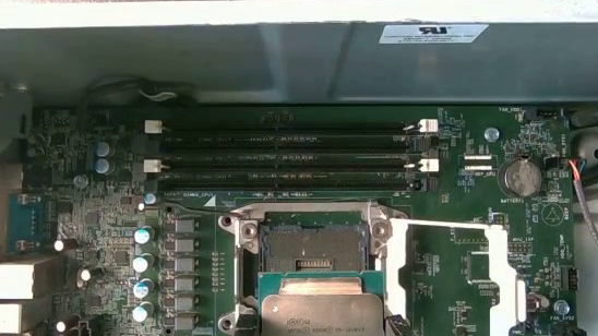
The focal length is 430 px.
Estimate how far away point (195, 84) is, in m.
0.211
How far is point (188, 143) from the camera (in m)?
0.237
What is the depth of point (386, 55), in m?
0.153
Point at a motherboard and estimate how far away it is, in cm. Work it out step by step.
Pixel: (169, 208)
Edge pixels: (28, 261), (572, 246)
Apparent size = sqrt((572 - 28)^2 + (261 - 246)^2) = 544 px
Actual size: about 28.7 cm
Depth = focal length * actual size / apparent size = 430 * 28.7 / 544 = 22.7 cm
